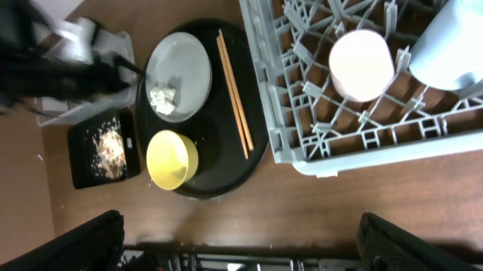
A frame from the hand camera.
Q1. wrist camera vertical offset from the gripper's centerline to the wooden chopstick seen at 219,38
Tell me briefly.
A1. Moving 4.4 centimeters up aligns it.

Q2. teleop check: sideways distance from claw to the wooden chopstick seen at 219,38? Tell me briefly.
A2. Best guess: 4.2 centimeters to the left.

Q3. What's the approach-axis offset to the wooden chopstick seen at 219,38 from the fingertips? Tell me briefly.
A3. 43.7 centimeters in the pointing direction.

